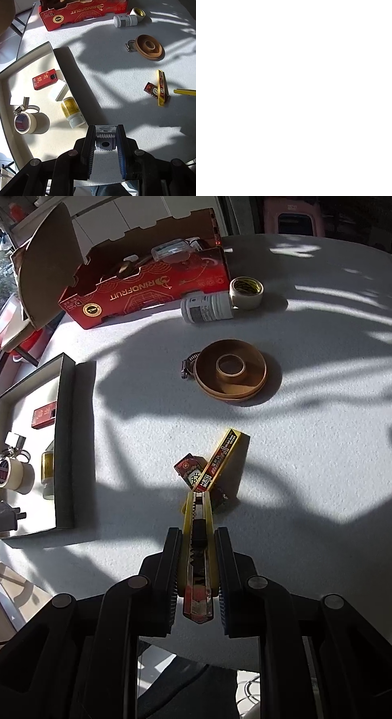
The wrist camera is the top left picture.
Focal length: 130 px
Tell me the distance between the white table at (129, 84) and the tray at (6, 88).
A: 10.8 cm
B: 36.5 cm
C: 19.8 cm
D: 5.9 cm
B: 36.5 cm
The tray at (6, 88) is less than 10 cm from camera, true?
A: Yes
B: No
B: No
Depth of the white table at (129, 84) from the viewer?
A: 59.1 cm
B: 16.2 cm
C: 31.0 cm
C: 31.0 cm
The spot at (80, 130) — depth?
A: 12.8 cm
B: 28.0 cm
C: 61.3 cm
B: 28.0 cm
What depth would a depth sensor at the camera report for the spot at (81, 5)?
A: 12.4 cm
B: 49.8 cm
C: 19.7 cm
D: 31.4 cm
D: 31.4 cm
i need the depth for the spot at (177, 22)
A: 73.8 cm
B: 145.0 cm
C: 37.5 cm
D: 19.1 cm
C: 37.5 cm
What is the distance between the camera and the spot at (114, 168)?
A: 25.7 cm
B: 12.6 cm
A: 25.7 cm
